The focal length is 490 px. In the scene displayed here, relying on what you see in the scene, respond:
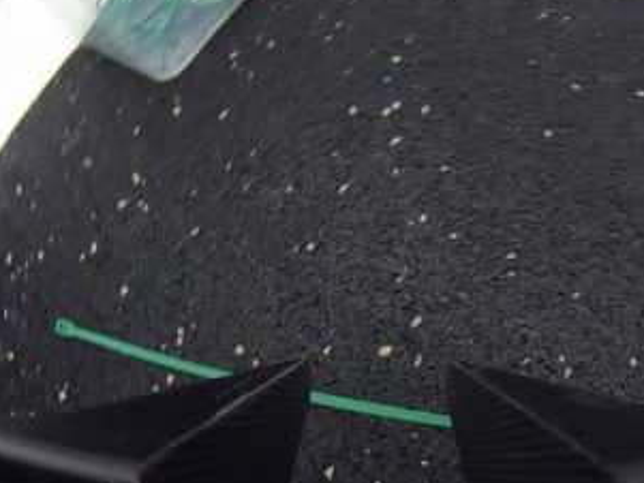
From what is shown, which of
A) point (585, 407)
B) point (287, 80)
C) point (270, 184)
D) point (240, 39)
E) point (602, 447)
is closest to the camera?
point (602, 447)

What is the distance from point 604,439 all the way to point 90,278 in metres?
0.281

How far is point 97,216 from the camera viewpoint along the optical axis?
0.286 m

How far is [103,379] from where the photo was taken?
0.817ft

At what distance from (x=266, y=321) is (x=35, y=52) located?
1.239 feet

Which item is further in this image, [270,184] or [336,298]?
[270,184]

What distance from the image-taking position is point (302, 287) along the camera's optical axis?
24.0 cm

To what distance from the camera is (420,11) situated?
0.283m

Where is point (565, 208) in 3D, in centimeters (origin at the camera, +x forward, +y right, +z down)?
(22.1, 12.1, -1.7)

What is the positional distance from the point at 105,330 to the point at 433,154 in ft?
0.679

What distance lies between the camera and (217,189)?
0.271m

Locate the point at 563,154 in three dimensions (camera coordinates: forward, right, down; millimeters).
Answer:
(231, 126, -46)

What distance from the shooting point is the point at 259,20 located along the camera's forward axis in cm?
31.0

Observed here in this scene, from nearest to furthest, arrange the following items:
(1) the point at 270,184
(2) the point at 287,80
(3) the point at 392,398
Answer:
(3) the point at 392,398, (1) the point at 270,184, (2) the point at 287,80

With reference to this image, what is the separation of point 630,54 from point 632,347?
18.1 centimetres

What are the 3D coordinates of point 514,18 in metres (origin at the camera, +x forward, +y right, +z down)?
(0.267, 0.118, -0.142)

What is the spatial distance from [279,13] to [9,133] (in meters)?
0.258

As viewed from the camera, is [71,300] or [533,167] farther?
[71,300]

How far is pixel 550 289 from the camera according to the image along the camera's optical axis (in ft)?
0.691

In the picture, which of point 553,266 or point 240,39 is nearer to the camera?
point 553,266

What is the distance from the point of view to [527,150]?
0.236m

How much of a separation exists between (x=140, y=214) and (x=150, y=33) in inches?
4.39

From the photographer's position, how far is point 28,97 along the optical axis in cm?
36.9
